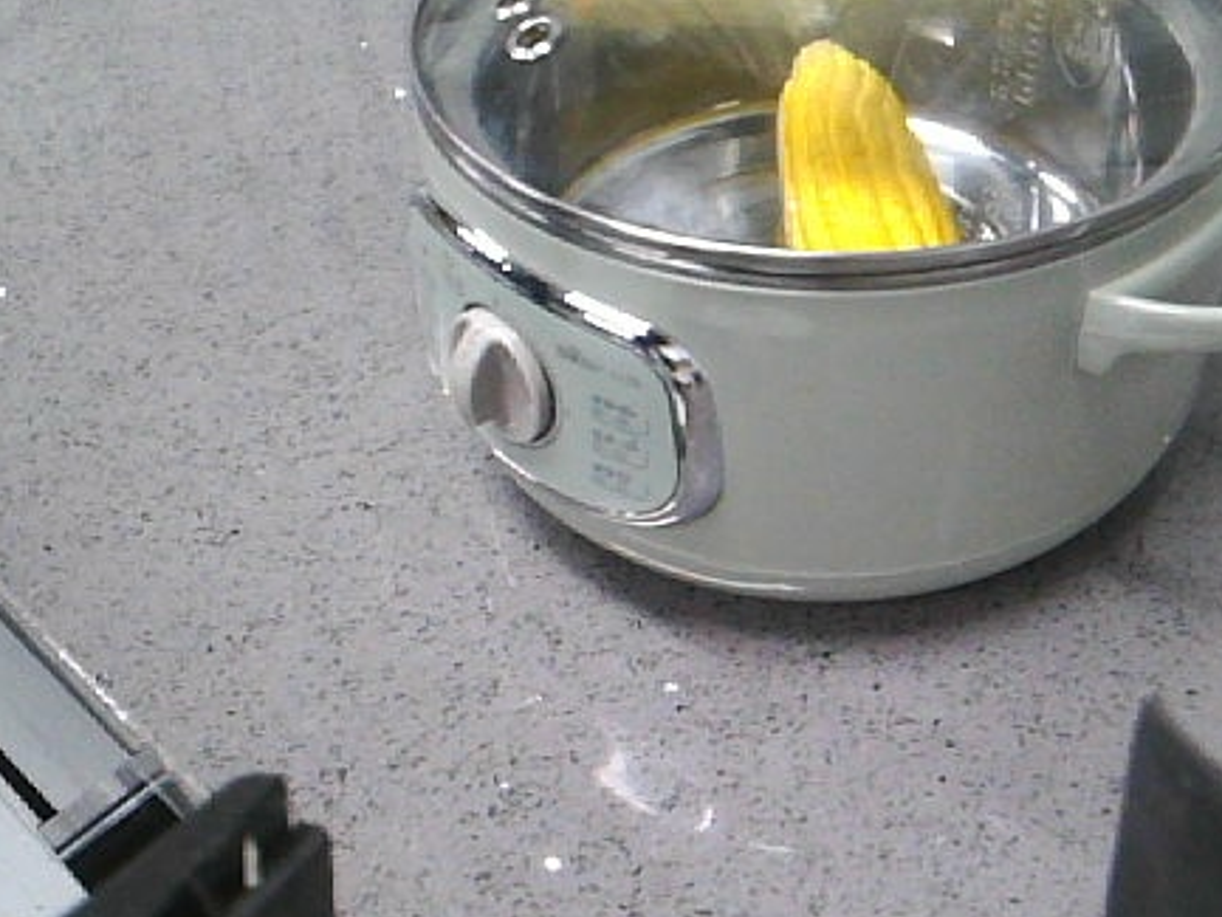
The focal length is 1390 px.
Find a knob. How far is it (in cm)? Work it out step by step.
Pixel: (498, 382)
Endpoints: (451, 325), (541, 437)
Apparent span = sqrt((541 - 451)^2 + (437 - 325)^2) = 144 px
Actual span ≈ 4.0 cm
Distance from the camera = focal length * actual span / apparent span = 1390 * 4.0 / 144 = 38.6 cm
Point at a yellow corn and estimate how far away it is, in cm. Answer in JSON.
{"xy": [859, 190], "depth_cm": 41.1}
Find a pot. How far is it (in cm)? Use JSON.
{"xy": [760, 416], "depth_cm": 34.4}
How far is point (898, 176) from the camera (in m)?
0.42
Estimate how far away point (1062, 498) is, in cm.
38.4
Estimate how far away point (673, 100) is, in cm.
48.8
